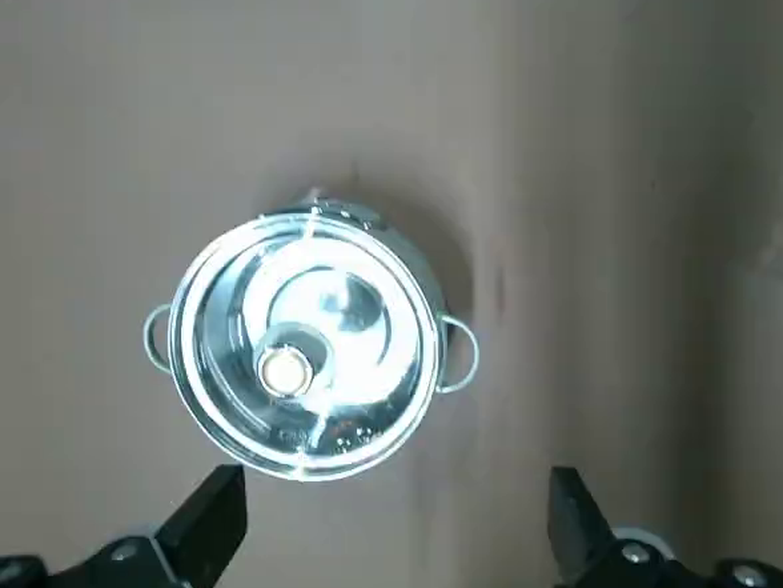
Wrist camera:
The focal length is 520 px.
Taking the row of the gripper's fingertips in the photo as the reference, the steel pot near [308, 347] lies above it.
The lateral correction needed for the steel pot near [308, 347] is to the left.
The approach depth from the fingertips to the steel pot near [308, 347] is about 0.27 metres.
